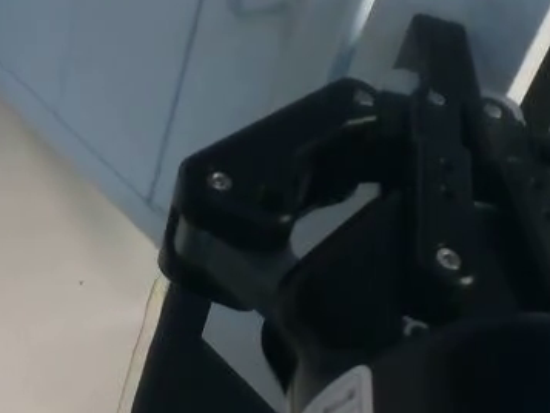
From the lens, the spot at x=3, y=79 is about 19.7 in away.
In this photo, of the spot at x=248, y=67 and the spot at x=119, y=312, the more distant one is the spot at x=119, y=312.
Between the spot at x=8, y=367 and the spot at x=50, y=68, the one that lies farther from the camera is the spot at x=8, y=367.
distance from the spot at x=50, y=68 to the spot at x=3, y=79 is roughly 1.9 in
